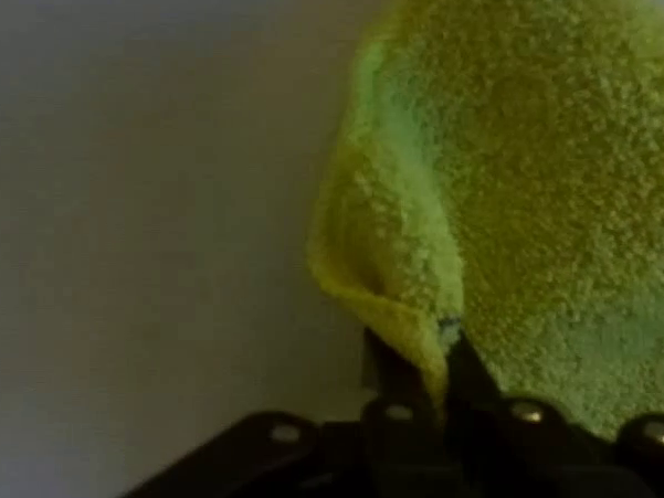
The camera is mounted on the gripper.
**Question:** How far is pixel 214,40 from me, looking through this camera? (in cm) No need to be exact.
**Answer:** Approx. 17 centimetres.

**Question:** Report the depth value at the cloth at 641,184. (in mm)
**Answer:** Approx. 166 millimetres.

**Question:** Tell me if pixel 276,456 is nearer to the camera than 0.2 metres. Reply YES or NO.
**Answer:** YES.

